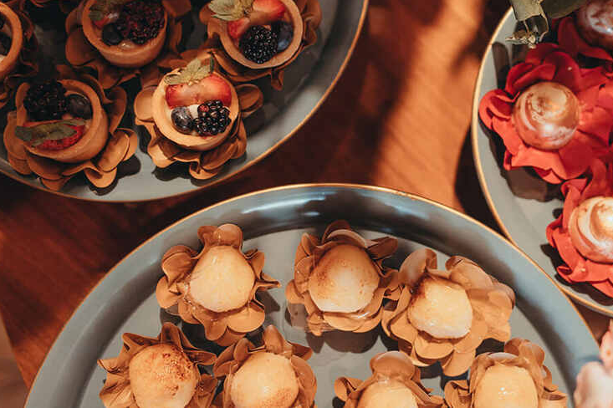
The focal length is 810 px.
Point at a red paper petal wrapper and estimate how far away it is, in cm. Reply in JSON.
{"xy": [588, 124], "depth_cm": 45.2}
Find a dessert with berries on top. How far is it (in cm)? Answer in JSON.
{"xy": [195, 106], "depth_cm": 43.9}
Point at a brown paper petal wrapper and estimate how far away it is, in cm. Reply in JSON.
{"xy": [71, 170], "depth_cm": 43.2}
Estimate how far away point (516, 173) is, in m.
0.46
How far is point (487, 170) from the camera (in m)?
0.45
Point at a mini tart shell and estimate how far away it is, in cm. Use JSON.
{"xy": [88, 136], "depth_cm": 42.8}
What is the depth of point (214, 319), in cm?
43.0
